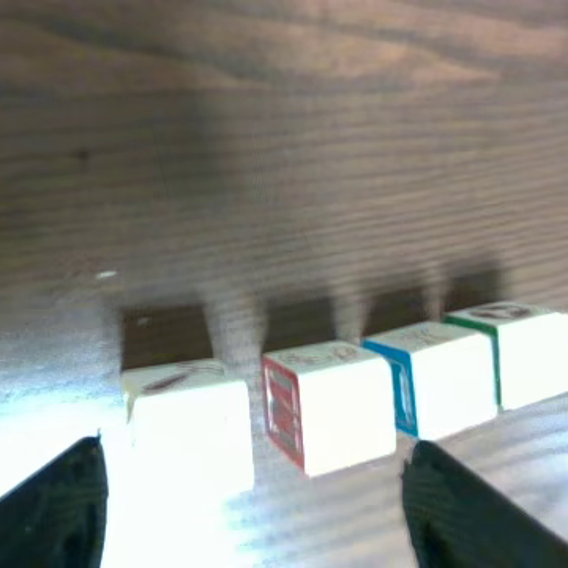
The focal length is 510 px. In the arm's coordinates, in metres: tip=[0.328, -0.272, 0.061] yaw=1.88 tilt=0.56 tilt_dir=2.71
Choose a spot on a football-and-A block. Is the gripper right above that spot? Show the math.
Football-and-A block: at (186, 399)
Going straight down, the gripper lands at: (193, 409)
Error right in the picture ≈ -0.002 m
Error up in the picture ≈ 0.003 m
Picture right, in the arm's axes = (cos(yaw), sin(yaw)) = (cos(1.88), sin(1.88)) = (-0.304, 0.953)
Picture up, in the arm's axes = (-sin(yaw), cos(yaw)) = (-0.953, -0.304)
Move = error right * picture right + error up * picture up = -0.002 * (-0.304, 0.953) + 0.003 * (-0.953, -0.304) = (-0.002, -0.003) m
Goal = tip + move = (0.328, -0.272) + (-0.002, -0.003) = (0.326, -0.275) m
Distance to move = sqrt((-0.002)^2 + (-0.003)^2) = 0.004 m
Lined up (within 0.02 m)? 0.004 < 0.02, so yes
